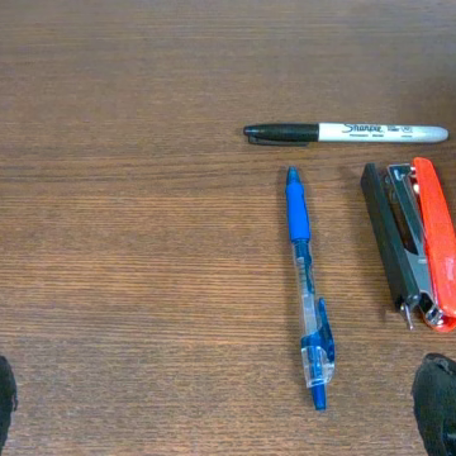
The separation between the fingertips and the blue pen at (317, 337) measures 12 cm.
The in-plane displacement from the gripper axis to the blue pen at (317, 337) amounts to 5 cm to the right and 6 cm down.
